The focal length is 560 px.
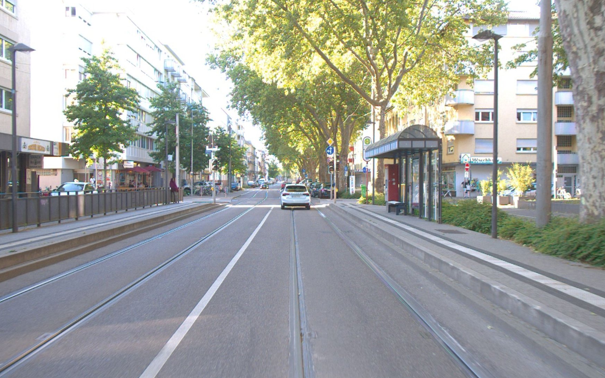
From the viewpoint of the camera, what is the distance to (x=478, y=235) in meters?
13.2

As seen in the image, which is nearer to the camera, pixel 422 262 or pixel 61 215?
pixel 422 262

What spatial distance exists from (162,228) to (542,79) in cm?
1254

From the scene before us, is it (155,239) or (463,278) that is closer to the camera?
(463,278)

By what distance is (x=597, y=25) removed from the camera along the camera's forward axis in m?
8.54

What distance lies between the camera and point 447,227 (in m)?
15.4

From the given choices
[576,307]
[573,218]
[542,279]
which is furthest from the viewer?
[573,218]

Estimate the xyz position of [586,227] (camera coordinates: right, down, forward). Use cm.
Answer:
(447, 57, 885)

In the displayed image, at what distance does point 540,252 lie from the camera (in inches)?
382

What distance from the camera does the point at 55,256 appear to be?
10730 millimetres

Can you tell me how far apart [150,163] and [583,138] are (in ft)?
206

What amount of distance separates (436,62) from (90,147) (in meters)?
23.5

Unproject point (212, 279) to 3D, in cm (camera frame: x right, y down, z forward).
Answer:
(-141, 135, 887)

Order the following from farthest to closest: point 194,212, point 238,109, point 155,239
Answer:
point 238,109
point 194,212
point 155,239

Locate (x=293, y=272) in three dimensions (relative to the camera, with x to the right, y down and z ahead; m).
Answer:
(-0.16, 1.38, 9.82)

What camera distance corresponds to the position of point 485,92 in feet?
179

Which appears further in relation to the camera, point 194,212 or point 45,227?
point 194,212

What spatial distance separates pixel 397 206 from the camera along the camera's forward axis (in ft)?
71.4

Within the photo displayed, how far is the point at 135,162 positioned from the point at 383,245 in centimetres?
5229

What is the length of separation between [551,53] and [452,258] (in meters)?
5.26

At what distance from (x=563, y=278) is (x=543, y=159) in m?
5.00

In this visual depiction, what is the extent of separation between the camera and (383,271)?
983 centimetres

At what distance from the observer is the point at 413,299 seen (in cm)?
750
